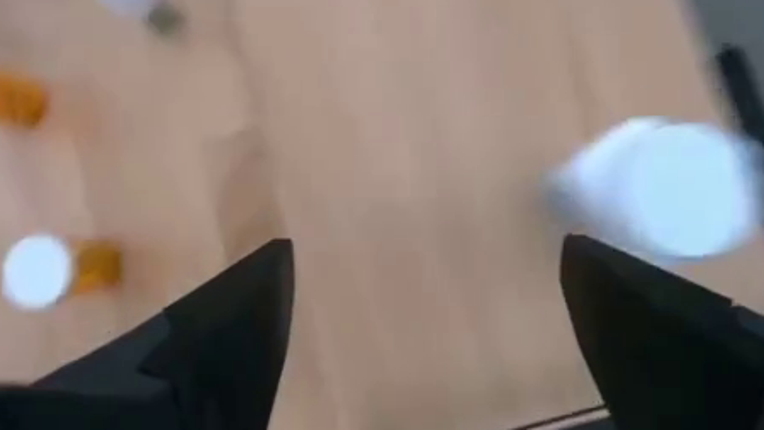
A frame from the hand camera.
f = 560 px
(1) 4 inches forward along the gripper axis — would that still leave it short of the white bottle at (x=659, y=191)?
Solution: no
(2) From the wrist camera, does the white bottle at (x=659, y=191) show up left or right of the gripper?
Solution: right
